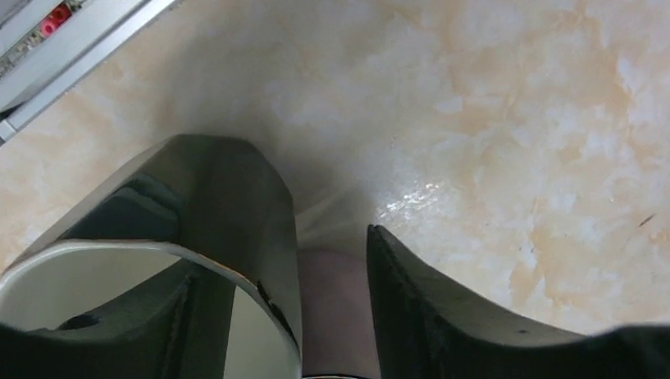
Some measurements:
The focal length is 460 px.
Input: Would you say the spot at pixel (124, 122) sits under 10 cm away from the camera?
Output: nope
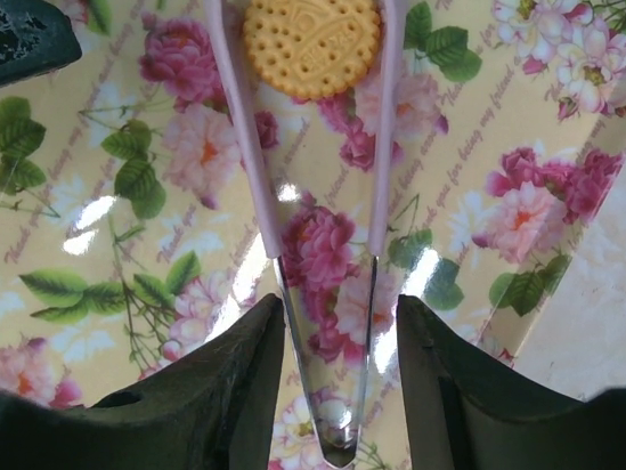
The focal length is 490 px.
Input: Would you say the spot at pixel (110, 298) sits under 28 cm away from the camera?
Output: yep
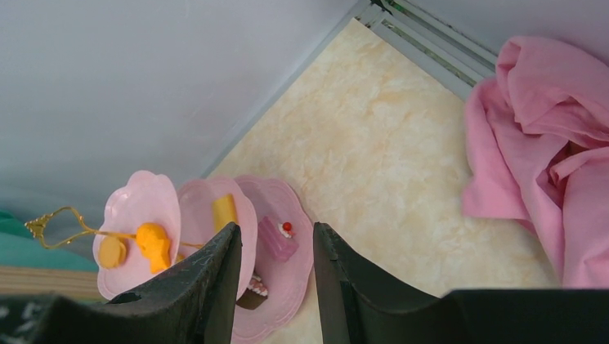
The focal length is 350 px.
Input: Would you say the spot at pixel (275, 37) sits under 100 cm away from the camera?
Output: yep
